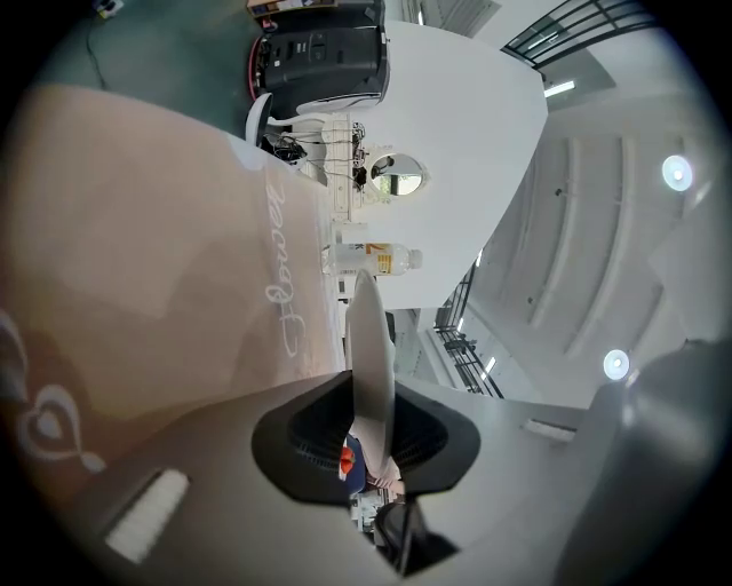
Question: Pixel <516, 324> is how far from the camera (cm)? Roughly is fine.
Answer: 433

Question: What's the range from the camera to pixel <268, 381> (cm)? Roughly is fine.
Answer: 10

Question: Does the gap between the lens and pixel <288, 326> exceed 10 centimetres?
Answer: yep

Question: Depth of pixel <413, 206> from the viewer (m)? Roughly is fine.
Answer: 1.74

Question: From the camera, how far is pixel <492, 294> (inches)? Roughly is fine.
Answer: 213

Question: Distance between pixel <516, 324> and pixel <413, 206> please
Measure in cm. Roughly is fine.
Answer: 529

